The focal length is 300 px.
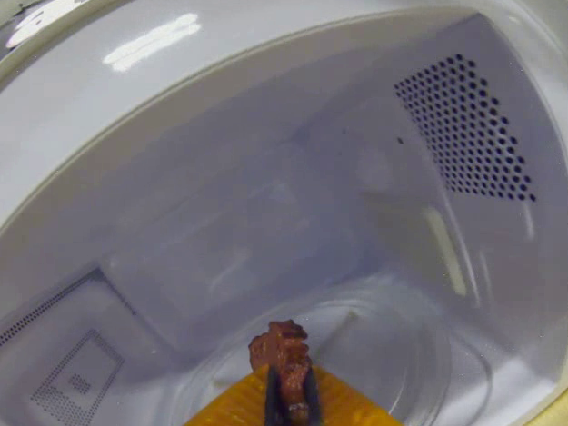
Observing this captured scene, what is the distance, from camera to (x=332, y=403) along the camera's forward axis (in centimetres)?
8.8

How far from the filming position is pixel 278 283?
315mm

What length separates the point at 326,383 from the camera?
0.105m

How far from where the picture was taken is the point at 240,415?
7.7cm

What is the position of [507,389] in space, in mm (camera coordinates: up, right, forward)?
(-94, 116, 88)

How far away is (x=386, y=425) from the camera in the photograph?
0.223ft

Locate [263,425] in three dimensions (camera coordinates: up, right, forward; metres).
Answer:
(-0.078, -0.007, 0.071)

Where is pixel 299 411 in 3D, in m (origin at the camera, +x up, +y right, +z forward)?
(-0.087, 0.006, 0.089)

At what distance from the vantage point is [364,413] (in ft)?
0.255

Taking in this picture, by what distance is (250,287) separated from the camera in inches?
12.30

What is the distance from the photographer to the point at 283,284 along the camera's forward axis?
31.4 cm

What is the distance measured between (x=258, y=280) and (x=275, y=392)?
0.218 m

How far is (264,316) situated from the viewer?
0.293 metres
